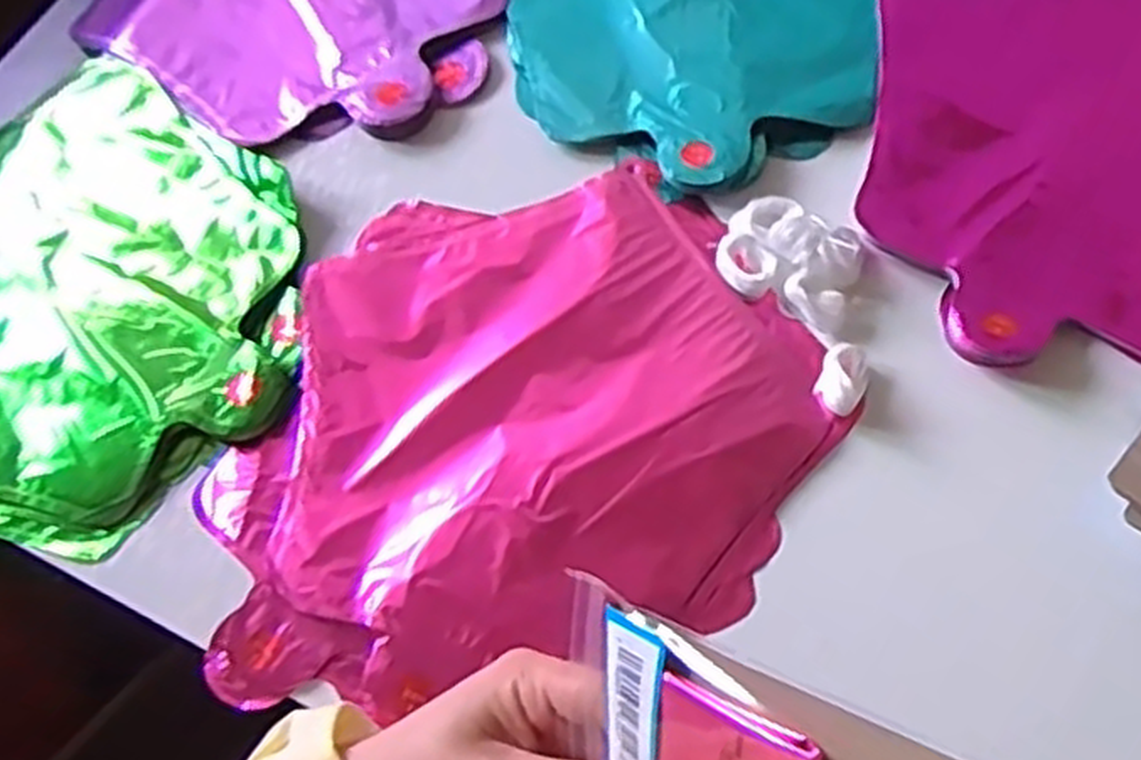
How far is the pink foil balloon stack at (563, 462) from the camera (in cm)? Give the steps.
Opposite edges: (227, 454), (830, 454)
True size ≈ 26.6 cm
Apparent size = 830 - 227 = 603 px
Focal length ≈ 1010 px
Distance = focal length · true size / apparent size = 1010 · 26.6 / 603 = 44.6 cm
